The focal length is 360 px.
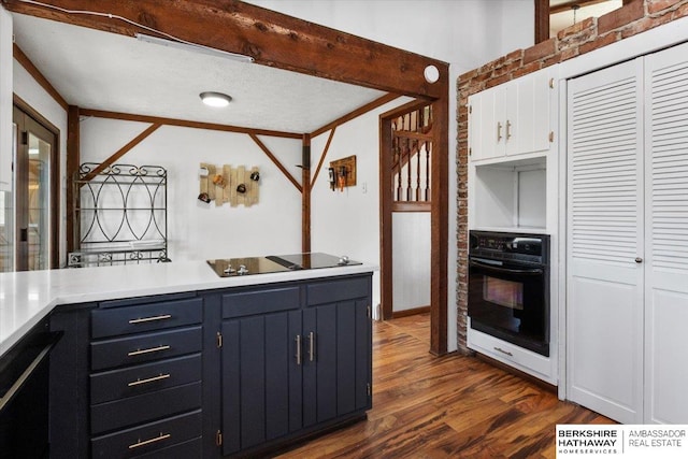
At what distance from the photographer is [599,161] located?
6.90ft

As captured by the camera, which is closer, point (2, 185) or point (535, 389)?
point (2, 185)

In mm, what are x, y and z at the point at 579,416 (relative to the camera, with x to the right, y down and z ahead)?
(1399, 1109, 2127)

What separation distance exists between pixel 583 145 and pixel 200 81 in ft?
10.8

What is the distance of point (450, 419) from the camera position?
2.10 m

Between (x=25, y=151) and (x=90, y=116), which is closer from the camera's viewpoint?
(x=25, y=151)

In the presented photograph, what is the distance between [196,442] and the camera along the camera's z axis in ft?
5.29

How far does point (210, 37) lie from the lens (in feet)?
6.82

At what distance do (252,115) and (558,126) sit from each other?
365 cm

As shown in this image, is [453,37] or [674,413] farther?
[453,37]

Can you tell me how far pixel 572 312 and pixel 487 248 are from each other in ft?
2.28

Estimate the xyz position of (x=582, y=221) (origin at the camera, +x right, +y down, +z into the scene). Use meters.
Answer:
(1.46, -0.05, 2.20)

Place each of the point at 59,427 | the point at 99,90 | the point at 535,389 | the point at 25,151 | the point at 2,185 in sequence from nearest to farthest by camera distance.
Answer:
the point at 59,427
the point at 2,185
the point at 535,389
the point at 25,151
the point at 99,90

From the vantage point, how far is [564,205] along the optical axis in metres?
2.29

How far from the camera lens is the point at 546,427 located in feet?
6.63

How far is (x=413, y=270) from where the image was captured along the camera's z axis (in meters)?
4.31

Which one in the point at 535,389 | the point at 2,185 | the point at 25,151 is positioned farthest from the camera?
the point at 25,151

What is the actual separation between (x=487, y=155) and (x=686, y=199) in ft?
4.10

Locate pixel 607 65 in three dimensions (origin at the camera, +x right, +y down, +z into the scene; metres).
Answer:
(1.51, -0.94, 2.05)

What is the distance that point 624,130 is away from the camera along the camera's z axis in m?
2.00

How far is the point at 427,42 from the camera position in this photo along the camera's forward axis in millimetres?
2953

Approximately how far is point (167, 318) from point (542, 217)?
2.76 metres

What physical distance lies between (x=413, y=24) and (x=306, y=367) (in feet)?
8.77
